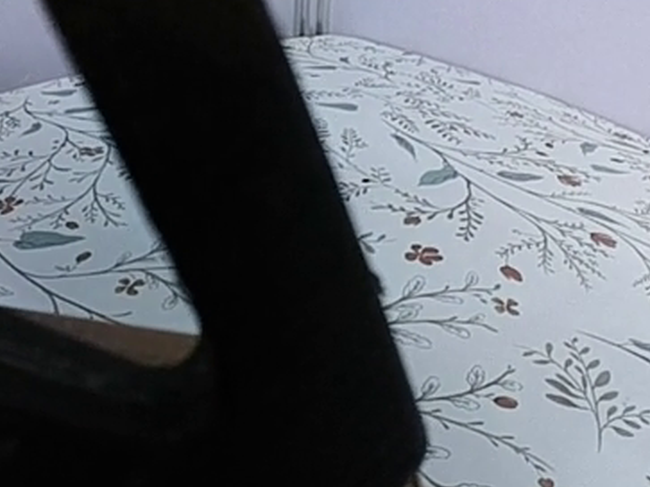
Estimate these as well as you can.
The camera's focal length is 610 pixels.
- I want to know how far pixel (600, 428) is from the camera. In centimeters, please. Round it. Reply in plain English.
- Pixel (600, 428) sits about 18 centimeters away.
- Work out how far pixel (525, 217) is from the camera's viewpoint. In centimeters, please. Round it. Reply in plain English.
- The camera is 31 centimeters from pixel (525, 217).
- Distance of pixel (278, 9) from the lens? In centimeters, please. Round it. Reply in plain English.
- About 70 centimeters from the camera.
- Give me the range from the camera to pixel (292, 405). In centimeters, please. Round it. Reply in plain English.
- Somewhere near 4 centimeters.
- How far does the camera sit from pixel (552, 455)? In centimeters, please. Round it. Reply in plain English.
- Around 17 centimeters.
